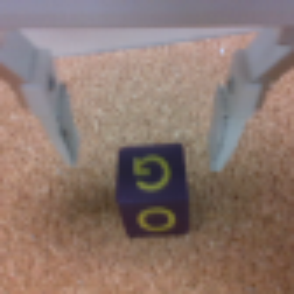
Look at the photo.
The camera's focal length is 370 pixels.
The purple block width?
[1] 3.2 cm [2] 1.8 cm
1
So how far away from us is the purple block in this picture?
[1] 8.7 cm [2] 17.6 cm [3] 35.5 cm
2
